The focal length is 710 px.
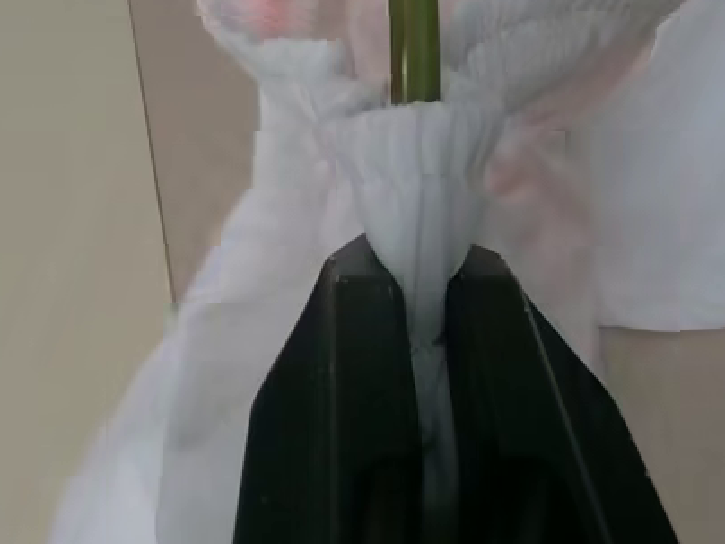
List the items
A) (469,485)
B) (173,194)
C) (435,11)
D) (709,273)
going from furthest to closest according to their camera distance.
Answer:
(173,194) > (709,273) > (435,11) > (469,485)

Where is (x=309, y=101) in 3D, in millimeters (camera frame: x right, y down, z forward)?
(-7, -22, 90)

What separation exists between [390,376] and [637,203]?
16.6 centimetres

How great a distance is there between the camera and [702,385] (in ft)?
0.657

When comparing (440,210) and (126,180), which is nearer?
(440,210)

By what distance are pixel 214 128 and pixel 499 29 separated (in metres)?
0.211

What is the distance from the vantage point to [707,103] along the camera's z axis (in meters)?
0.208

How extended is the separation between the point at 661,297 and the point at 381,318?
15.7 cm

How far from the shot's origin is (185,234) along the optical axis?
278 millimetres

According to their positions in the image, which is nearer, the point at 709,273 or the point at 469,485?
the point at 469,485

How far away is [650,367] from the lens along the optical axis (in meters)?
0.206

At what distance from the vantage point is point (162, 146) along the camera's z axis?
0.965 feet

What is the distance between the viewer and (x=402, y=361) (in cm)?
6.6

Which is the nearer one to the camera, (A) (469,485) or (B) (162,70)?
(A) (469,485)

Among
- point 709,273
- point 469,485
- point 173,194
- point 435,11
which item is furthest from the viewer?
point 173,194

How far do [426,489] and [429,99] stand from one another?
4.4 cm

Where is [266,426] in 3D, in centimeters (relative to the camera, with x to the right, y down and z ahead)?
(-0.9, 1.4, 6.4)

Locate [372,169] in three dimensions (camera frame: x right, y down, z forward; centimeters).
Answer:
(0.1, -1.1, 7.7)

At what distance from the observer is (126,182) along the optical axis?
29.8 cm

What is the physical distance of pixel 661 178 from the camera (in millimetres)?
208

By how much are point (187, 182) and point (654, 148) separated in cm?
17.5

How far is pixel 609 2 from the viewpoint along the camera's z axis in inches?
3.71

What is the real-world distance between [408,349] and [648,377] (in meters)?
0.159
